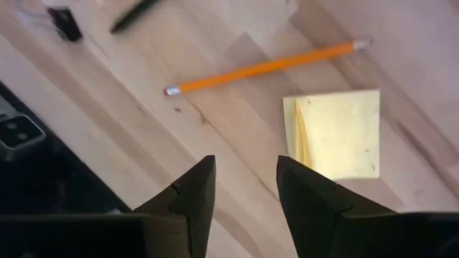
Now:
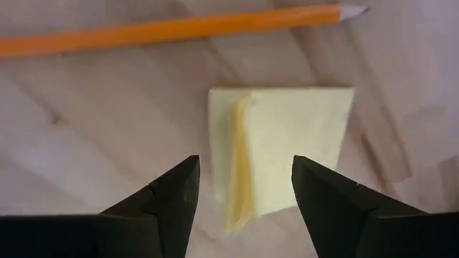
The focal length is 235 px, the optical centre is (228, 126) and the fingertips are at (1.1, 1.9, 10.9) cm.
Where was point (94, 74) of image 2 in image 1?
[224, 95]
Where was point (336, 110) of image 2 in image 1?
[369, 105]
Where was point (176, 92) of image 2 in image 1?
[265, 101]
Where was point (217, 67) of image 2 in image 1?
[286, 84]
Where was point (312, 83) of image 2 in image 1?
[347, 88]
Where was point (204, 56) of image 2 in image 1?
[278, 79]
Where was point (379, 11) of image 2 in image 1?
[382, 41]
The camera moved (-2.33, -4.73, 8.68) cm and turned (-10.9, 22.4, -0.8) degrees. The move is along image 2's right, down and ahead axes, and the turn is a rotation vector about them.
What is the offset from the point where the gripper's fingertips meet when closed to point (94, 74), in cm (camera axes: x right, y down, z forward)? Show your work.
In image 1: (224, 95)
Lens distortion: small
Without the rotation = (224, 95) rotated by (10.9, -22.4, 0.8) degrees = (124, 41)
Parallax in y = 41 − 74 = -33 px
Pixels from centre = 41 − 126 = -85 px
Depth = (focal length × move down − pixels from centre × move ahead) / parallax = (235 × (-4.73) − (-85) × 8.68) / (-33) = (-1111.55 − (-737.8)) / (-33) = -373.75 / (-33) = 11.3 cm
Right of the camera = (x − centre x) × depth / focal length = (94 − 228) × 11.3 / 235 = -6.4 cm
Down from the camera = (y − centre y) × depth / focal length = (74 − 126) × 11.3 / 235 = -2.5 cm
From the fingertips = (right, down, depth) − fingertips = (-6.4, -2.5, 11.3) − (1.1, 1.9, 10.9) = (-7.5, -4.4, 0.4) cm
Would closing now pinch that exact spot? no
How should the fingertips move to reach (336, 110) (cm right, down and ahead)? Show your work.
In image 1: (369, 105)
Lens distortion: small
Without the rotation = (369, 105) rotated by (10.9, -22.4, 0.8) degrees = (266, 65)
Parallax in x = 266 − 336 = -70 px
Pixels from centre = 266 − 228 = 38 px
Depth = (focal length × move right − pixels from centre × move ahead) / parallax = (235 × (-2.33) − 38 × 8.68) / (-70) = (-547.55 − 329.84) / (-70) = -877.39 / (-70) = 12.5 cm
Right of the camera = (x − centre x) × depth / focal length = (336 − 228) × 12.5 / 235 = 5.7 cm
Down from the camera = (y − centre y) × depth / focal length = (110 − 126) × 12.5 / 235 = -0.9 cm
From the fingertips = (right, down, depth) − fingertips = (5.7, -0.9, 12.5) − (1.1, 1.9, 10.9) = (4.6, -2.8, 1.6) cm
Would closing now pinch that exact spot? no
